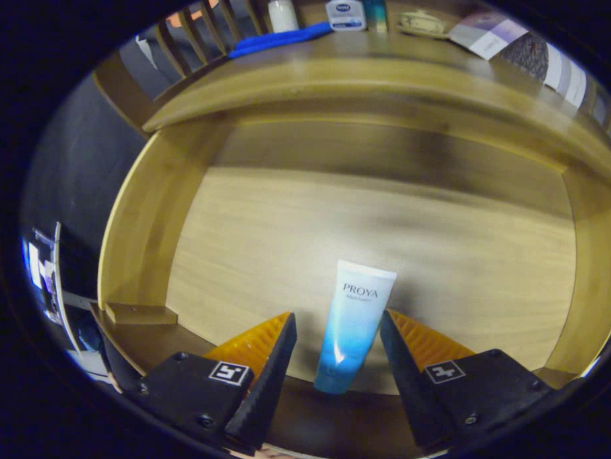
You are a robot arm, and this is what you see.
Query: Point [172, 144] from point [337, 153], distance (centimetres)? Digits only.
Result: 19.5
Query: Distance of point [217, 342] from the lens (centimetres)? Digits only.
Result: 17.4
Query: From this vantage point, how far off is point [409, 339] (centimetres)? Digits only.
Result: 9.2
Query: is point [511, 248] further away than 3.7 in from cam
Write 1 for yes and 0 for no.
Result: 1
